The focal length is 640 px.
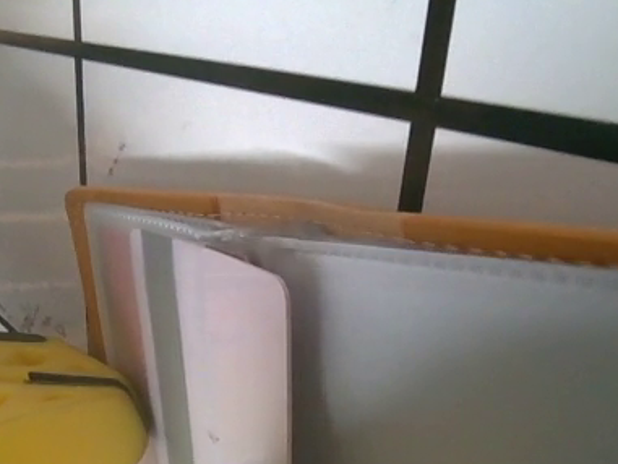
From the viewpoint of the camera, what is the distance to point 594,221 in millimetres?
71

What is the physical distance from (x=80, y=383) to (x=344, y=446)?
0.215 feet

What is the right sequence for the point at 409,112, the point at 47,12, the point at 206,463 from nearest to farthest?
1. the point at 409,112
2. the point at 206,463
3. the point at 47,12

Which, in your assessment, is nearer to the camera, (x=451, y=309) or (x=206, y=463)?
(x=451, y=309)

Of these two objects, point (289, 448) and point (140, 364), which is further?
point (140, 364)

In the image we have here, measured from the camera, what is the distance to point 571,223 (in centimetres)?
7.2

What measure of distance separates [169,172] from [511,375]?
84 millimetres

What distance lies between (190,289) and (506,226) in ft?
0.176

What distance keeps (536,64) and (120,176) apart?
0.324 ft

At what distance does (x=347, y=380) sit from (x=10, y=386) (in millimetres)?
77

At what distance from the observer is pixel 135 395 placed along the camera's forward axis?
0.135 m

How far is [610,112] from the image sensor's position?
0.224 ft

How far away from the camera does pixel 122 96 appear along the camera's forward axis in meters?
0.140

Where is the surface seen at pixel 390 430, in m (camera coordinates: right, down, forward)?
(0.010, 0.025, 0.079)

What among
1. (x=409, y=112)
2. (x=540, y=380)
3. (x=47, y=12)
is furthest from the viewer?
(x=47, y=12)

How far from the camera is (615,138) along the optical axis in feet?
0.224

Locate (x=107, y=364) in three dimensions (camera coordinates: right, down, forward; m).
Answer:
(-0.048, 0.032, 0.149)

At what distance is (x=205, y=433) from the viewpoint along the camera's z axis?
0.111m

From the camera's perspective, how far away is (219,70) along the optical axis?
0.373 feet

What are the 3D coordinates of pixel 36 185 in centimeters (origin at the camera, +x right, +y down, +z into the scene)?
(-7.9, -1.3, 18.4)

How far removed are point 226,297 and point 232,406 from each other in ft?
0.059

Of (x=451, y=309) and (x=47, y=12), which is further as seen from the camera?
(x=47, y=12)

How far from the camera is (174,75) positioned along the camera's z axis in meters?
0.124
